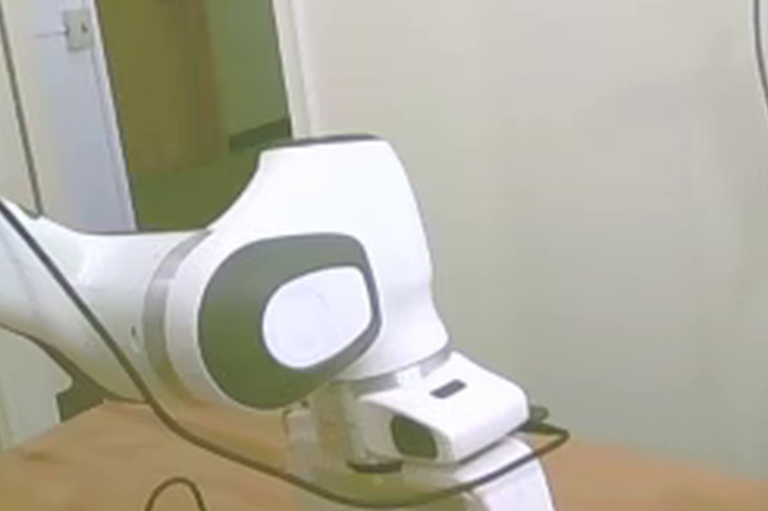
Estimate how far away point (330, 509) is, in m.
0.76
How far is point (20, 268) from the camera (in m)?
0.64
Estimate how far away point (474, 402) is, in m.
0.66
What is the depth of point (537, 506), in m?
0.65
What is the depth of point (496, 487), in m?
0.64
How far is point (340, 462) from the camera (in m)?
0.74
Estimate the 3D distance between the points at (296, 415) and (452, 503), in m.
0.15
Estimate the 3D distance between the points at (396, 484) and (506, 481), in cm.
8.6
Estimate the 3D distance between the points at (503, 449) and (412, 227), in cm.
12.9
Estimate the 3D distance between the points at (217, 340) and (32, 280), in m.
0.12
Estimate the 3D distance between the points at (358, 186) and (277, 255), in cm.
7.4
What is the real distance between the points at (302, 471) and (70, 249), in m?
0.21
